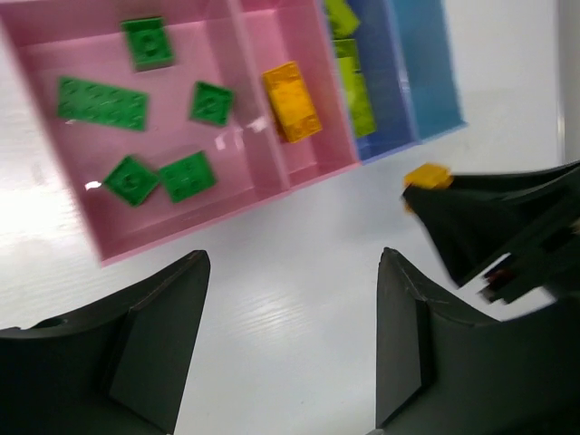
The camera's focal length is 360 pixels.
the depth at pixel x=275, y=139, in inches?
about 11.2 in

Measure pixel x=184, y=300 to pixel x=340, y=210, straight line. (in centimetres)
about 30.2 cm

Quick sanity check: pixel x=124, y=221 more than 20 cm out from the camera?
yep

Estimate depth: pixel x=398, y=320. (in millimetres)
about 103 mm

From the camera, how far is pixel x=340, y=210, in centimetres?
about 40.1 cm

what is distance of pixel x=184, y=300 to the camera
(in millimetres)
about 116 mm

